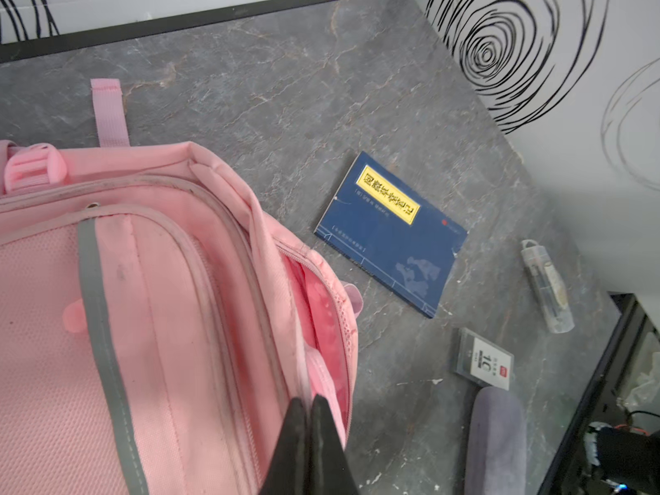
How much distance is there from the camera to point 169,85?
0.308m

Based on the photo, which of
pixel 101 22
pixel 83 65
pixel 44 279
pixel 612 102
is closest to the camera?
pixel 44 279

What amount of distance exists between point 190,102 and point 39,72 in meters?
0.139

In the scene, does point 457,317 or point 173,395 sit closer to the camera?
point 173,395

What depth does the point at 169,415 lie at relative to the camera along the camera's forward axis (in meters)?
0.156

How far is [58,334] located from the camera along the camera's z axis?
0.150 meters

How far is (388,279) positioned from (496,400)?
18.2cm

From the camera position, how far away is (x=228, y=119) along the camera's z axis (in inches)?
12.90

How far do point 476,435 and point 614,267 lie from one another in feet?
1.577

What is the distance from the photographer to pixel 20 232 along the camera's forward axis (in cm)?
16.1

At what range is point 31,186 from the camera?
0.184 meters

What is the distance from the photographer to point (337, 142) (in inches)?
15.23

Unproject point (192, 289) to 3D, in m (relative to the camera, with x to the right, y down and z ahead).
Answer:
(-0.089, 0.026, 0.173)

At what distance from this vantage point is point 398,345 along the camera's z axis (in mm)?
342

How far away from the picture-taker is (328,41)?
431 mm

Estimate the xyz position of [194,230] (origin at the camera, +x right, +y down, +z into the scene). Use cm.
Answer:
(-9.9, -1.1, 19.3)

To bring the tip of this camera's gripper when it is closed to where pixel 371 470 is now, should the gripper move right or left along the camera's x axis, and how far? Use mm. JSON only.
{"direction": "right", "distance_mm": 50}

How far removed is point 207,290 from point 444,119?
47.8 centimetres

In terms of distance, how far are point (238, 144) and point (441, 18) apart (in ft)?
1.784

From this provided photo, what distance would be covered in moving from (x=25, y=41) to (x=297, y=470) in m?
0.458

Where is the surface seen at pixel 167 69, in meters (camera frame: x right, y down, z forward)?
(-0.191, -0.195, 0.313)

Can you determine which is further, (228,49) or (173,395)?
(228,49)

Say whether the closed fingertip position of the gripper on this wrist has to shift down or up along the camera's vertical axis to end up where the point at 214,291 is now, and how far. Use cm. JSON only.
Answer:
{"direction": "up", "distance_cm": 2.5}

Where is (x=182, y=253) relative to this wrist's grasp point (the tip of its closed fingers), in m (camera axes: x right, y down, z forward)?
(-0.091, -0.048, 0.084)

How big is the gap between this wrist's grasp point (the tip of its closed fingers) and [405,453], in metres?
0.284

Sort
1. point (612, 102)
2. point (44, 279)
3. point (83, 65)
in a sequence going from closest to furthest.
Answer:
point (44, 279) < point (83, 65) < point (612, 102)

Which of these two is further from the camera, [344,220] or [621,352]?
[621,352]
